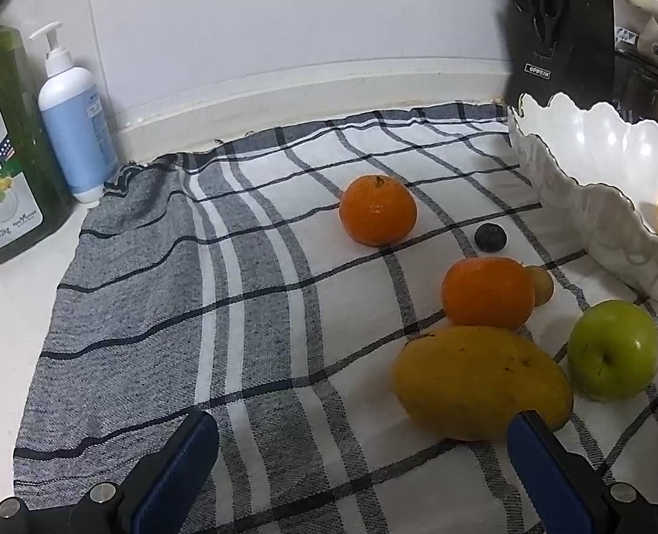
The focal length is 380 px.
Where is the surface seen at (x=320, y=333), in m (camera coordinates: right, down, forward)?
(-0.004, 0.033, 0.191)

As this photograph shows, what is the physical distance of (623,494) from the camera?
0.173 ft

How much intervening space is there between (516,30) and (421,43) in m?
0.17

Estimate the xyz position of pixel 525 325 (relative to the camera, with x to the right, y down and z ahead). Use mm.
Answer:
(105, 30, 183)

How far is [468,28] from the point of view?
0.42 meters

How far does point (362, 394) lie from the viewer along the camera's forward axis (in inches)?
6.36

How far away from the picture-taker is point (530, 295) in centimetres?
16.4

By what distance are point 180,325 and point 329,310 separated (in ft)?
0.27

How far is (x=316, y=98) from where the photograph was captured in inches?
16.31

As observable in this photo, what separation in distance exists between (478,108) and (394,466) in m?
0.42

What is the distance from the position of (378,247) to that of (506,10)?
0.45 meters

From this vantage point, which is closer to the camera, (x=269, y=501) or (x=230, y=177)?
(x=269, y=501)

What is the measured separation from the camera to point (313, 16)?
364mm

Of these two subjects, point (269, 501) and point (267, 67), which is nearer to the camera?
point (269, 501)

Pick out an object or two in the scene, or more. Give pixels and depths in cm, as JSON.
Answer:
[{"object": "green apple", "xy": [614, 350], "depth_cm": 12.6}, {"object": "mango", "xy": [482, 381], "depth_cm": 12.7}, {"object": "knife block", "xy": [560, 43], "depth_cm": 35.3}, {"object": "blueberry", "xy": [490, 236], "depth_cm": 22.8}, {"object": "pump bottle", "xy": [72, 136], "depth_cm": 28.2}]

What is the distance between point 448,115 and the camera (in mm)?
410

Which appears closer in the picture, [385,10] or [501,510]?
[501,510]

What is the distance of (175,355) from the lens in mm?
185
